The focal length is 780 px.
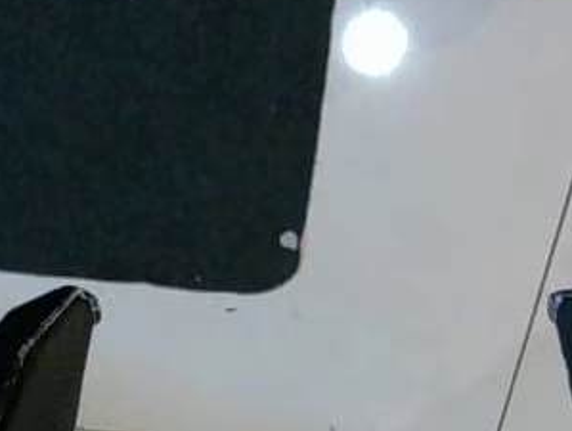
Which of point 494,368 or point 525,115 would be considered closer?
point 525,115

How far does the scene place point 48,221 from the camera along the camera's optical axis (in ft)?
2.171

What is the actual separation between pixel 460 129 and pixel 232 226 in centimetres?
20.8

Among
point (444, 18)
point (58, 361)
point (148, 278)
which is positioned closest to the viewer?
point (58, 361)

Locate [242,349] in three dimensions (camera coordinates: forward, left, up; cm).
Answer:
(73.0, 4.1, -12.4)

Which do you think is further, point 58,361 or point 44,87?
point 44,87

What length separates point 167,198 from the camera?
2.160 feet

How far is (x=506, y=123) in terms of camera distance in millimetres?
641

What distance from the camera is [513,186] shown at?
0.667m

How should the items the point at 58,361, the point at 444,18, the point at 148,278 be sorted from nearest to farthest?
the point at 58,361, the point at 444,18, the point at 148,278

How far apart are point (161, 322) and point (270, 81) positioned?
0.246 metres

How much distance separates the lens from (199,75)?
2.015 feet

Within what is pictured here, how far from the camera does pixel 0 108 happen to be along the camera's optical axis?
0.618m

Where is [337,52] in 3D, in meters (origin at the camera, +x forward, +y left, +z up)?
(0.609, -0.040, 0.128)

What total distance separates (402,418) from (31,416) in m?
0.727

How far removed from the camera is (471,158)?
0.654 metres

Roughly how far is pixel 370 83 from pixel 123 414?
401 millimetres

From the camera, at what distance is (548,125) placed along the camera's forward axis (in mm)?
643

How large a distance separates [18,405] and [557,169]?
0.637 metres

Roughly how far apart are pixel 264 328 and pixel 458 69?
288 mm

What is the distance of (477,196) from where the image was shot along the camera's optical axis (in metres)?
0.669

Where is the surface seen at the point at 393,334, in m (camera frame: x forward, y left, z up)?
(0.729, -0.100, -0.109)
